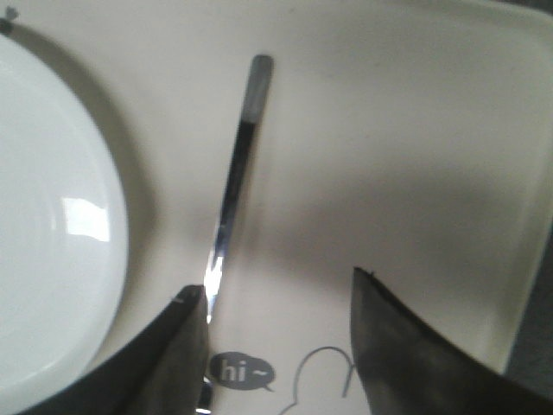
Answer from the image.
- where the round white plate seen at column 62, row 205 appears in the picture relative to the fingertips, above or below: above
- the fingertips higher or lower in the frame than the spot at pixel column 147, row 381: higher
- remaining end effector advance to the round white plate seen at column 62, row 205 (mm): 77
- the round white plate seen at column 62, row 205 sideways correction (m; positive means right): -0.10
